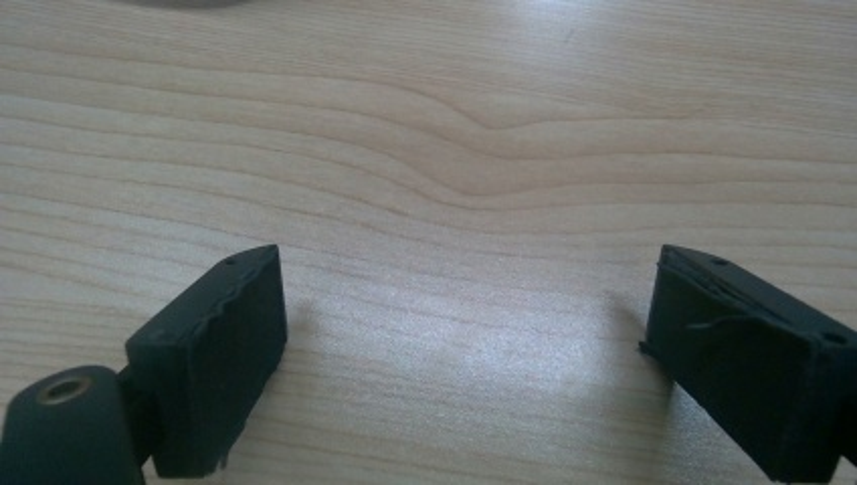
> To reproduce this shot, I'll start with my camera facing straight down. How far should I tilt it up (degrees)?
28
